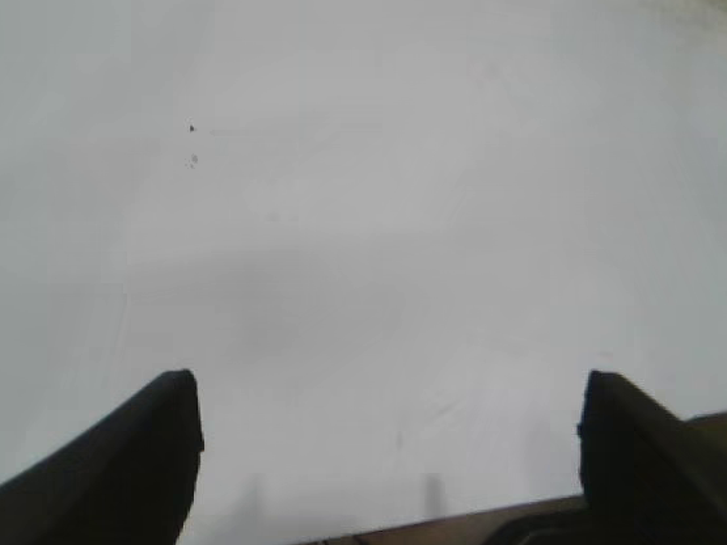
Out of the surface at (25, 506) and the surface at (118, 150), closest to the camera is the surface at (25, 506).
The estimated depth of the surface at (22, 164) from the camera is 41.2 centimetres.
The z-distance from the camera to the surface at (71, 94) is 42.6 centimetres.
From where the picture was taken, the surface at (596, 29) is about 39.3 centimetres away.
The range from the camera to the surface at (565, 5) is 40.1 centimetres.
